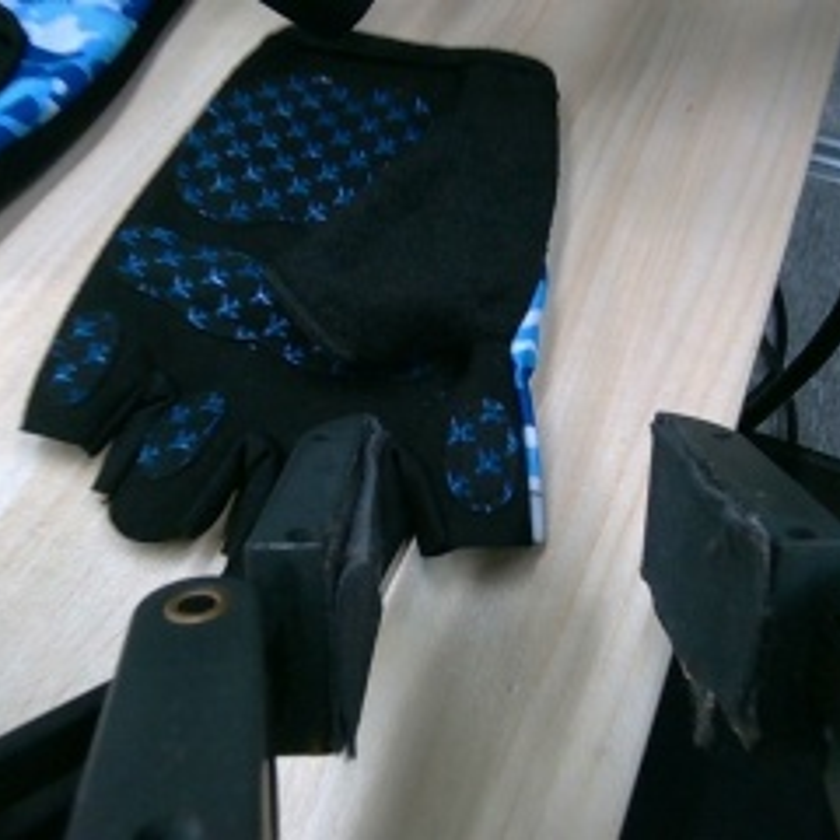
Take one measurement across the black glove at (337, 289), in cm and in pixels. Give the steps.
Physical size ≈ 8.4 cm
Edge pixels: (87, 279), (542, 298)
Size in the image = √((542 − 87)² + (298 − 279)²) = 455 px
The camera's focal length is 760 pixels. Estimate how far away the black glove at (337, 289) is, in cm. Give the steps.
Depth = focal length × physical size / size in the image = 760 × 8.4 / 455 = 14.0 cm
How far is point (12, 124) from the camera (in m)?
0.15
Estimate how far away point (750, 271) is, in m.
0.15
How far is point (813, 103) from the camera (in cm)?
18.0
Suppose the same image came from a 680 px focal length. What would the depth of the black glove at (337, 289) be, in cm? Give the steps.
Depth = focal length × physical size / size in the image = 680 × 8.4 / 455 = 12.6 cm
